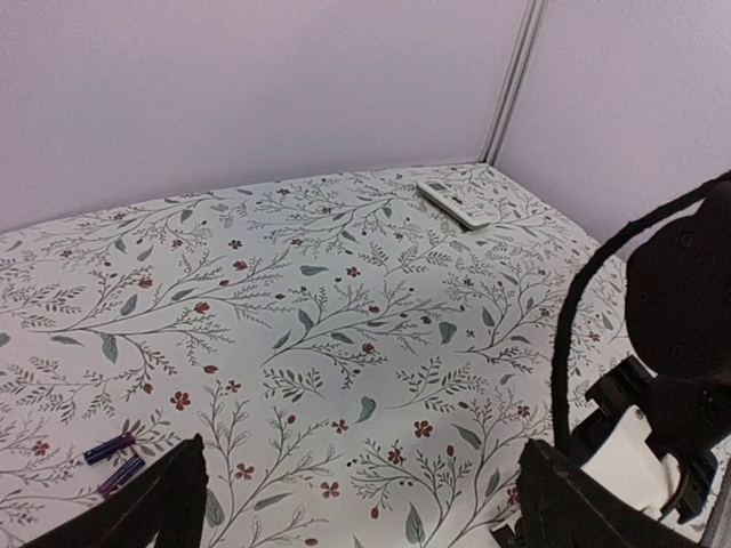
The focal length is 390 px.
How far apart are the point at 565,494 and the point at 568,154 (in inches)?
31.55

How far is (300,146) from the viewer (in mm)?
589

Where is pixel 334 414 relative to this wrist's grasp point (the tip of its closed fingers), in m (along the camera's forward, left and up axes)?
(0.204, 0.023, -0.065)

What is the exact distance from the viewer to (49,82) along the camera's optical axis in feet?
1.048

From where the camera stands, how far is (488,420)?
31.4cm

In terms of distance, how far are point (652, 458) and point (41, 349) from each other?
0.463m

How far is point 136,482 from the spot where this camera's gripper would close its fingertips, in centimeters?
5.7

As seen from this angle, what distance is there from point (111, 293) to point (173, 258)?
0.273 feet

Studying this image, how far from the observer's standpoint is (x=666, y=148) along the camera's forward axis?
533 mm

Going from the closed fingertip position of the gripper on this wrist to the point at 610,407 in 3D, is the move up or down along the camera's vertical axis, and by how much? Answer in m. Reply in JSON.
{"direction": "down", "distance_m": 0.022}

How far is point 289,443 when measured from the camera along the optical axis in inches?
10.62

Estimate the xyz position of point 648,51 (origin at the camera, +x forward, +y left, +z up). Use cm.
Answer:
(50.1, -52.0, 39.4)

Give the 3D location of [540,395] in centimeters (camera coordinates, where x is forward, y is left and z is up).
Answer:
(34.5, -17.7, -12.6)

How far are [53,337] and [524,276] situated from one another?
1.834 ft

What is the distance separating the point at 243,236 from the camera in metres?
0.456

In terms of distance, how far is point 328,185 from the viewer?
594 millimetres

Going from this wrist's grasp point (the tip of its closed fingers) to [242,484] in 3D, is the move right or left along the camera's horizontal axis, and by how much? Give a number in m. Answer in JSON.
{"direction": "left", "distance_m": 0.084}

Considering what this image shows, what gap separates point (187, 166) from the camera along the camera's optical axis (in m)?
0.500

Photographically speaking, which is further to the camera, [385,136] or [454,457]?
[385,136]

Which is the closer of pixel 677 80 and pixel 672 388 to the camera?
pixel 672 388

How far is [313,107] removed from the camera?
1.828ft

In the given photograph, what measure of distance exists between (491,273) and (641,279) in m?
0.378

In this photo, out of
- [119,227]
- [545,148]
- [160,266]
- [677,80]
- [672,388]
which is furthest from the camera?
[545,148]

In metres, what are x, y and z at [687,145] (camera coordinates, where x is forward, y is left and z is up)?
(0.497, -0.572, 0.217)

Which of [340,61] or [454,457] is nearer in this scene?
[454,457]

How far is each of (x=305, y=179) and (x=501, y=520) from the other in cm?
52.3

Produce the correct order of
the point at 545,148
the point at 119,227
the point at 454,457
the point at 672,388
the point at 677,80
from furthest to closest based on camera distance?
the point at 545,148, the point at 677,80, the point at 119,227, the point at 454,457, the point at 672,388
